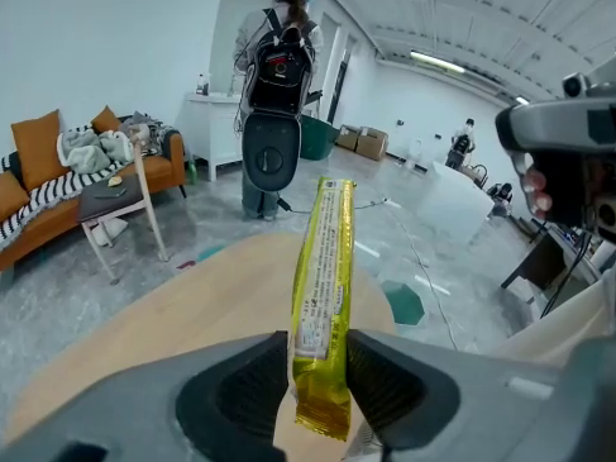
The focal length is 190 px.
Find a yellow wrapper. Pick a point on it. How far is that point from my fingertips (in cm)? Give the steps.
Where the fingertips would meet: pixel (328, 323), depth ≈ 11.0 cm
Yellow wrapper: pixel (320, 309), depth ≈ 11.0 cm
Forward = object depth - fingertip depth = 11.0 - 11.0 = 0.0 cm
Right of the fingertips ≈ -0.5 cm
Down from the fingertips ≈ -0.9 cm
Straight-line distance = √(forward² + right² + down²) = √(0.0² + (-0.5)² + (-0.9)²) = 1.0 cm
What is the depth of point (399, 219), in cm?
197.0
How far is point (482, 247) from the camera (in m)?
2.00
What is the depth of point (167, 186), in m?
1.20
